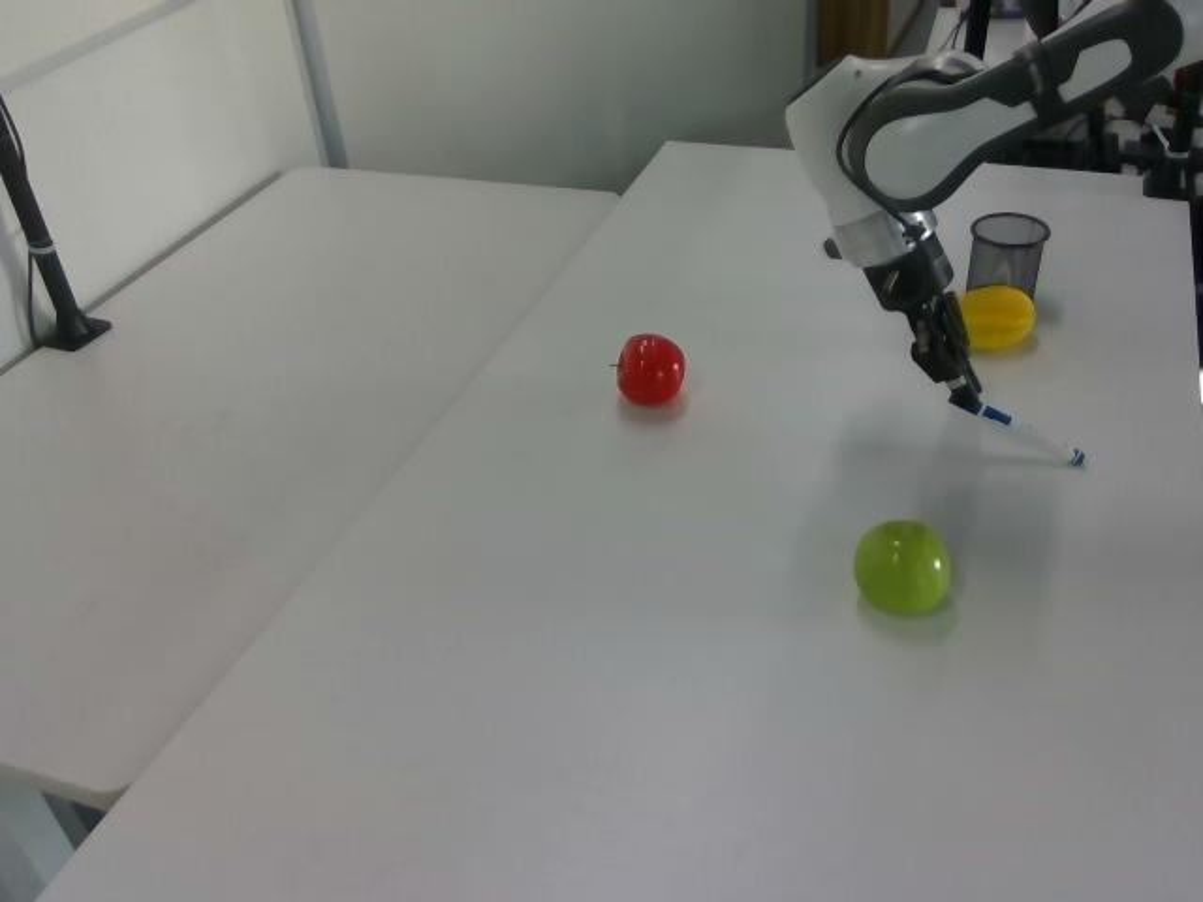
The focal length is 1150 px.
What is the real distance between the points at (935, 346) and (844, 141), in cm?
20.8
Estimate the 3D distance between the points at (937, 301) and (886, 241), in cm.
10.1
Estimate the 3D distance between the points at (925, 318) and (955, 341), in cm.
4.7
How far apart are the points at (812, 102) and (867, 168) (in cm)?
11.7
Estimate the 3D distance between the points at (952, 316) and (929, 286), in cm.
6.4
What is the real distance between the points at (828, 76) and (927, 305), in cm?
23.6
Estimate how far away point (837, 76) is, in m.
1.015
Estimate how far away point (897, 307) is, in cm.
109.8
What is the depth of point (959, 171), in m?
0.920
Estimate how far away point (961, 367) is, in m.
1.121
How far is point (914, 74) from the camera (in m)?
0.969
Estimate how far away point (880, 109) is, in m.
0.926
